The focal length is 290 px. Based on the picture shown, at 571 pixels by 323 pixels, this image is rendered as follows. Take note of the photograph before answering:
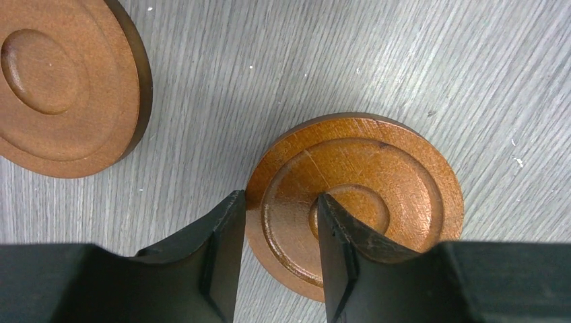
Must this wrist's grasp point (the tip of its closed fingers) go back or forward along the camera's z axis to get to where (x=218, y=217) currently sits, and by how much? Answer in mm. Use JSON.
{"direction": "back", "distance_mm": 44}

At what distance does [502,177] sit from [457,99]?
46 mm

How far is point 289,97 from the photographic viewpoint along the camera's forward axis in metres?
0.139

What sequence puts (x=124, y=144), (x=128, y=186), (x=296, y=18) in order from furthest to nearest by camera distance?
1. (x=128, y=186)
2. (x=124, y=144)
3. (x=296, y=18)

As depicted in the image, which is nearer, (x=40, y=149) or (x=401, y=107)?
(x=401, y=107)

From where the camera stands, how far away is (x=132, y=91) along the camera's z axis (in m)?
0.136

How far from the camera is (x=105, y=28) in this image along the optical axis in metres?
0.128

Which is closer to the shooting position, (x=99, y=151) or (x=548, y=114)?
(x=548, y=114)

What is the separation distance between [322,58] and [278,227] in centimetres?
8.7

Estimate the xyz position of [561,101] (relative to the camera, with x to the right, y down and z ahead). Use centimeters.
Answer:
(11.9, -2.7, 12.5)

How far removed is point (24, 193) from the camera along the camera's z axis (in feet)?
0.594

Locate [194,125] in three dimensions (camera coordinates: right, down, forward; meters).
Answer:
(-0.047, -0.020, 0.151)

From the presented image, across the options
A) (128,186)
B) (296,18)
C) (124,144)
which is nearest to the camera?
(296,18)

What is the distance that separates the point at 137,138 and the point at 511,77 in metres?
0.179

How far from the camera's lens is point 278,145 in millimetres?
137

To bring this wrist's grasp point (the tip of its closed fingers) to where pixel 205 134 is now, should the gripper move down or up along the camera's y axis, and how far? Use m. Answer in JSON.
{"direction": "up", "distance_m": 0.033}

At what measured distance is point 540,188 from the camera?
0.139 metres

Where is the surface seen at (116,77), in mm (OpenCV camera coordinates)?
(-80, -41, 137)

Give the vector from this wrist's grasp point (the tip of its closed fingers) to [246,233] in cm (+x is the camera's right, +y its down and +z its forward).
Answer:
(-1.9, 2.1, 0.9)

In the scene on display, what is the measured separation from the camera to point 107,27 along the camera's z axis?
128 mm

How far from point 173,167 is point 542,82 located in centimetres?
18.0

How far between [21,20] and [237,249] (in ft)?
0.477

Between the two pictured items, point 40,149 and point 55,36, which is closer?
point 55,36

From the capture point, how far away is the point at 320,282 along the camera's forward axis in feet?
0.550

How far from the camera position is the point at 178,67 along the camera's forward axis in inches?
5.55

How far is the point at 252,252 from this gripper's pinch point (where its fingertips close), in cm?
4.7

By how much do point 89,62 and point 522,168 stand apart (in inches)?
8.34
